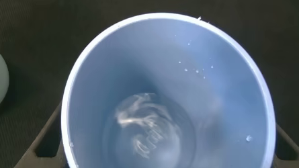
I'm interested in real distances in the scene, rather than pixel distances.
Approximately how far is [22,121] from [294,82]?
0.805 feet

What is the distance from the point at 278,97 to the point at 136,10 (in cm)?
15.6

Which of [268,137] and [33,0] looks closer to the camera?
[268,137]

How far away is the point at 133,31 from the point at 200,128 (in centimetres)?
6.7

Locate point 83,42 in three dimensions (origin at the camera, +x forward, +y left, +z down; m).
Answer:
(0.197, 0.059, -0.038)

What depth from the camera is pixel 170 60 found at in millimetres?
108

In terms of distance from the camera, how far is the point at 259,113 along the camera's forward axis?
81mm

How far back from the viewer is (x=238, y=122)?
3.65 inches

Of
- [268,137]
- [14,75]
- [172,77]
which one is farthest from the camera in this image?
[14,75]

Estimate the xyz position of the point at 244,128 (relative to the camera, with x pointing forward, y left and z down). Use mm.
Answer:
(89, -39, 18)

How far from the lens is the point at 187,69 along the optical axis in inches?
4.32

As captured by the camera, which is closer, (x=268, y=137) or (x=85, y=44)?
(x=268, y=137)

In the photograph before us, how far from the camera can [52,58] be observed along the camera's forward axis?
7.43 inches

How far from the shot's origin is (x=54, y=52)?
0.626 ft

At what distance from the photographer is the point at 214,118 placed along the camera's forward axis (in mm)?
111

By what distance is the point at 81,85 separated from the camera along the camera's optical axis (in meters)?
0.082

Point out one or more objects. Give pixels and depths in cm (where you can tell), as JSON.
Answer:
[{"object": "little water", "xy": [147, 142]}, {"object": "periwinkle-blue cup", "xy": [224, 78], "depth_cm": 9.7}]

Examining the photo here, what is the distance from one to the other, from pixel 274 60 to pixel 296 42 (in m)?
0.034
